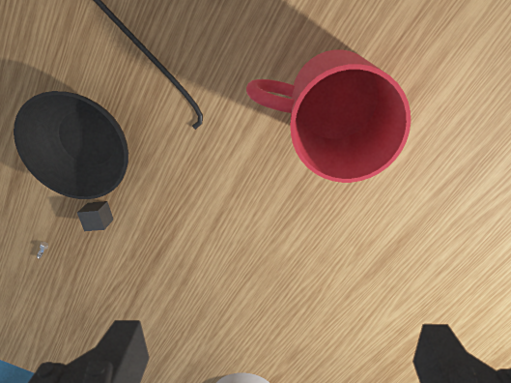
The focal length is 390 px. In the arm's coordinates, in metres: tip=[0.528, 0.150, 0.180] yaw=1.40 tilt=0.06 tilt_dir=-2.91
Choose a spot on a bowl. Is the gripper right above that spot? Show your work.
Bowl: at (70, 144)
Spot straight below the gripper: (289, 134)
Error right in the image ≈ -0.215 m
Error up in the image ≈ -0.013 m
Image right, in the arm's axes = (cos(yaw), sin(yaw)) = (cos(1.40), sin(1.40)) = (0.170, 0.985)
Image up, in the arm's axes = (-sin(yaw), cos(yaw)) = (-0.985, 0.170)
Move = error right · image right + error up · image up = -0.215 · (0.170, 0.985) + (-0.013) · (-0.985, 0.170) = (-0.024, -0.214) m
New position = tip + move = (0.528, 0.150) + (-0.024, -0.214) = (0.504, -0.064) m
Length of the move = √((-0.024)² + (-0.214)²) = 0.215 m
Lined up (within 0.02 m)? 0.215 ≥ 0.02, so no
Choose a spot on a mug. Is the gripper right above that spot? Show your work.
Mug: at (341, 115)
Spot straight below the gripper: (289, 134)
Error right in the image ≈ 0.047 m
Error up in the image ≈ 0.020 m
Image right, in the arm's axes = (cos(yaw), sin(yaw)) = (cos(1.40), sin(1.40)) = (0.170, 0.985)
Image up, in the arm's axes = (-sin(yaw), cos(yaw)) = (-0.985, 0.170)
Move = error right · image right + error up · image up = 0.047 · (0.170, 0.985) + 0.020 · (-0.985, 0.170) = (-0.012, 0.050) m
New position = tip + move = (0.528, 0.150) + (-0.012, 0.050) = (0.516, 0.200) m
Length of the move = √((-0.012)² + 0.050²) = 0.051 m
Lined up (within 0.02 m)? 0.051 ≥ 0.02, so no
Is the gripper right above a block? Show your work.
Block: at (96, 216)
Spot straight below the gripper: (289, 134)
Error right in the image ≈ -0.196 m
Error up in the image ≈ -0.082 m
Image right, in the arm's axes = (cos(yaw), sin(yaw)) = (cos(1.40), sin(1.40)) = (0.170, 0.985)
Image up, in the arm's axes = (-sin(yaw), cos(yaw)) = (-0.985, 0.170)
Move = error right · image right + error up · image up = -0.196 · (0.170, 0.985) + (-0.082) · (-0.985, 0.170) = (0.047, -0.207) m
New position = tip + move = (0.528, 0.150) + (0.047, -0.207) = (0.575, -0.057) m
Length of the move = √(0.047² + (-0.207)²) = 0.212 m
Lined up (within 0.02 m)? 0.212 ≥ 0.02, so no
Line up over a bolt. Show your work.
Bolt: at (42, 250)
Spot straight below the gripper: (289, 134)
Error right in the image ≈ -0.277 m
Error up in the image ≈ -0.137 m
Image right, in the arm's axes = (cos(yaw), sin(yaw)) = (cos(1.40), sin(1.40)) = (0.170, 0.985)
Image up, in the arm's axes = (-sin(yaw), cos(yaw)) = (-0.985, 0.170)
Move = error right · image right + error up · image up = -0.277 · (0.170, 0.985) + (-0.137) · (-0.985, 0.170) = (0.088, -0.296) m
New position = tip + move = (0.528, 0.150) + (0.088, -0.296) = (0.616, -0.146) m
Length of the move = √(0.088² + (-0.296)²) = 0.309 m
Lined up already (within 0.02 m)? 0.309 ≥ 0.02, so no
